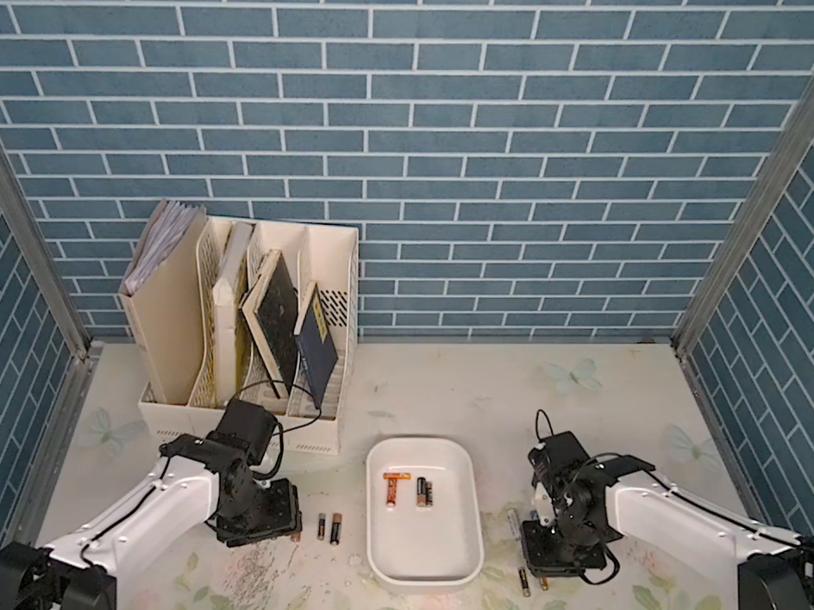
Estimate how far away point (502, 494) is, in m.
1.018
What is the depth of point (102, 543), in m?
0.498
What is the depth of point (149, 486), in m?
0.579
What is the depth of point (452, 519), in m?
0.989
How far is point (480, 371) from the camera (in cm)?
119.8
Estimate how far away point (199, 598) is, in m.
0.907
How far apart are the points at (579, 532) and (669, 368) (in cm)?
61.3
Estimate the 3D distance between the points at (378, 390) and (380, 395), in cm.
1.3
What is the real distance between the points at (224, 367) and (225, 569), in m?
0.322
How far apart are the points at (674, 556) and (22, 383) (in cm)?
99.6
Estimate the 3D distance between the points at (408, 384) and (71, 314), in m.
0.645
